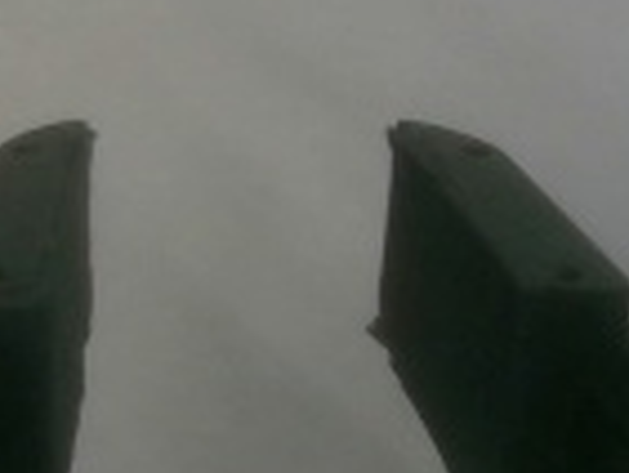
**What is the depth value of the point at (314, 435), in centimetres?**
~14.7 cm

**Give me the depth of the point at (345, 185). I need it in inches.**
~6.4 in

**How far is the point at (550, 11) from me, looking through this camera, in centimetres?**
~17.9 cm

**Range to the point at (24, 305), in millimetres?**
~70 mm

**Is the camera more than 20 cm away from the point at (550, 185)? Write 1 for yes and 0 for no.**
0

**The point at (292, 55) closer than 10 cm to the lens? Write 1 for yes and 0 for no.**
0

